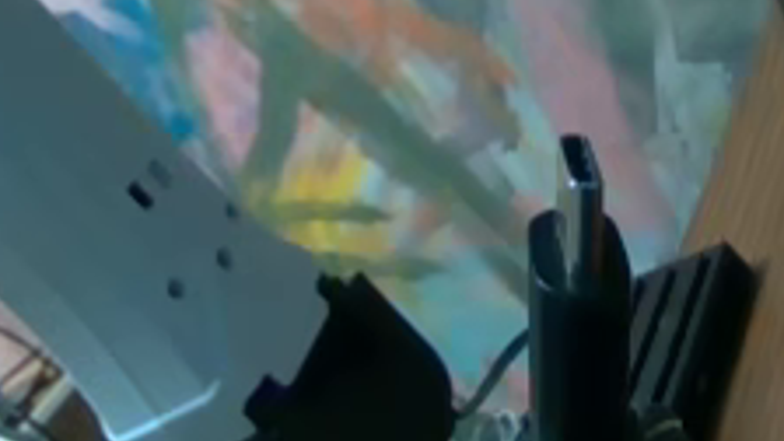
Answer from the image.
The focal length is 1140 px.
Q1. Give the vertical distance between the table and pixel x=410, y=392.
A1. 12.5 centimeters

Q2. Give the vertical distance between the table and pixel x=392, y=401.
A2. 12.8 centimeters

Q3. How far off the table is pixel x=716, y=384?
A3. 0.0 centimeters

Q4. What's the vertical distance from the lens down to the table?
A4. 25.9 centimeters

